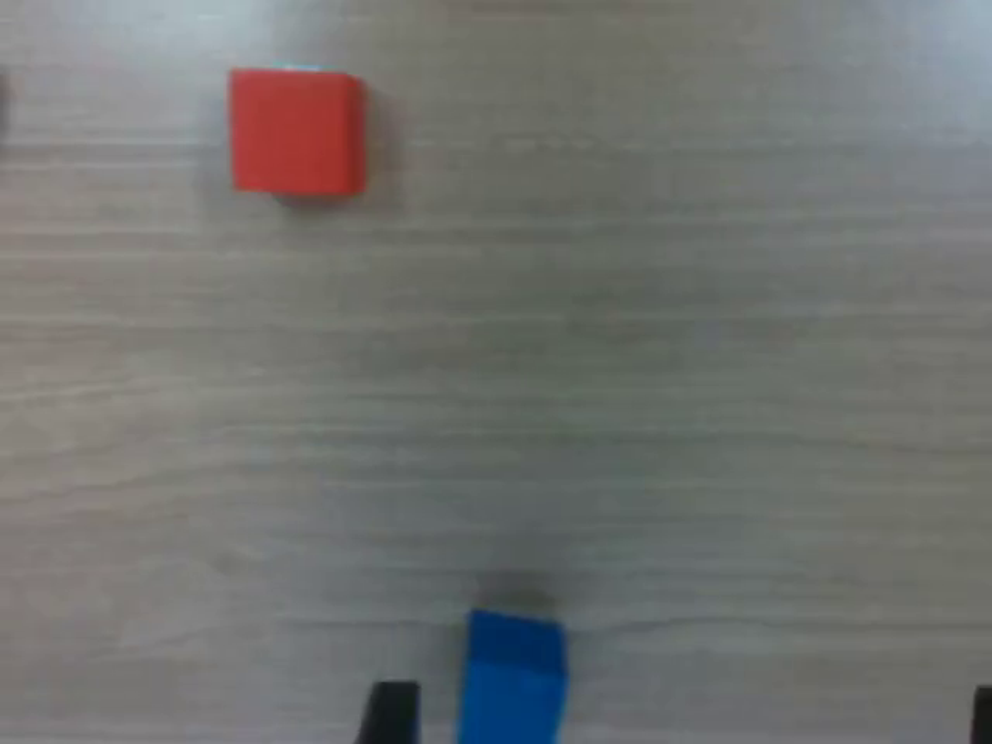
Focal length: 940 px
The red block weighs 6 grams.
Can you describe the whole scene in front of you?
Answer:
I'm looking down at a greyish-brown wood-grain surface with a red block near the upper left and a blue block cut off by the bottom edge. Dark tips, probably my gripper's fingers, show at the bottom, and the rest of the surface is mostly empty. The picture is a little blurry, with some glare along the top.
What distance separates the red cube at x=298, y=130 from the camera? Roughly is fine.
Answer:
20 centimetres
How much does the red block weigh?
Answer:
6 grams.
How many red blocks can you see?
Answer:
One red block.
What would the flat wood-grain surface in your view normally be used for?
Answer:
A flat surface like this is normally used for resting or working on things.
